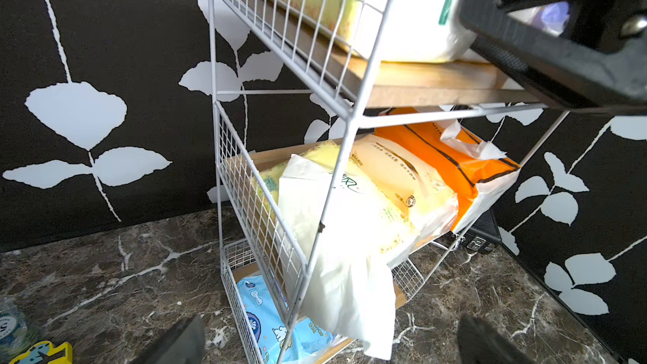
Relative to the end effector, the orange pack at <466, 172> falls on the right.
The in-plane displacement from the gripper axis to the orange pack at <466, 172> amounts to 0.140 m to the right and 0.023 m down.
